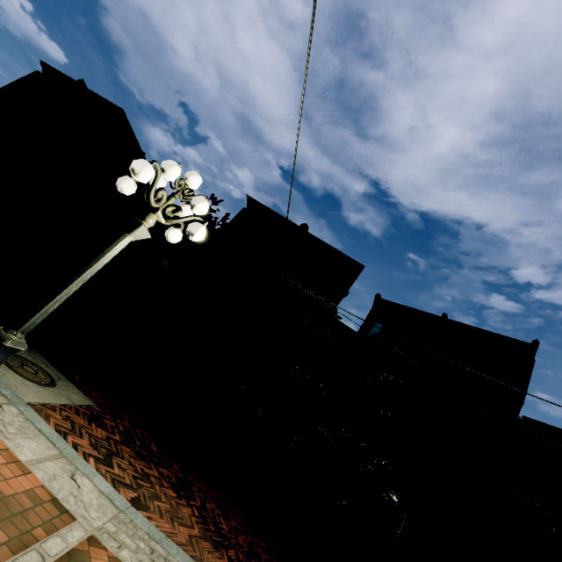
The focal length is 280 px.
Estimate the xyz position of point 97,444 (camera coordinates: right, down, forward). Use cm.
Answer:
(-299, 266, 456)

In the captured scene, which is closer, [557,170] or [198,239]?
[198,239]

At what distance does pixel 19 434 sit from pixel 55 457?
1.55ft

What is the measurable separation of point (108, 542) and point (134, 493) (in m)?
1.54

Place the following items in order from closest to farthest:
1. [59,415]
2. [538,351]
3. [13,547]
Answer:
[13,547] < [59,415] < [538,351]

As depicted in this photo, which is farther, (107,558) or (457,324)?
(457,324)

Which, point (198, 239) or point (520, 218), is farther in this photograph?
point (520, 218)

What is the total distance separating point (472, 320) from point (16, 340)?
9546 cm

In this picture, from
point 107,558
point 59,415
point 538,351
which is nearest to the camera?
point 107,558

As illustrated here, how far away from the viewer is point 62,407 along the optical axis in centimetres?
489

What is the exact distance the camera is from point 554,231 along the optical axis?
74625 millimetres

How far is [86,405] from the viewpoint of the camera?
221 inches

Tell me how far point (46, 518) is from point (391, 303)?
22595 mm

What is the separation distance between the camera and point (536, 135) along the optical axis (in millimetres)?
77688

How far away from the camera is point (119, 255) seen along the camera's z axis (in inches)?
846

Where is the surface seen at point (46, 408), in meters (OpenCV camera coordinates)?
(-3.72, 2.02, 4.45)

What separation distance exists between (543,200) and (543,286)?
23.7 m

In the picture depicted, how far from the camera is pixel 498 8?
78.1m

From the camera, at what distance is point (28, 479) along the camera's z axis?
275 cm

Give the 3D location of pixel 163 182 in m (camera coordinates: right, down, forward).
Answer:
(-1.62, -1.37, 3.89)

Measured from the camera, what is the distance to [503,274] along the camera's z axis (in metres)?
78.4

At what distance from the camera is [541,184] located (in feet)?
252

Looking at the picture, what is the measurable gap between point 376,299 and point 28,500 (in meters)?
22.9
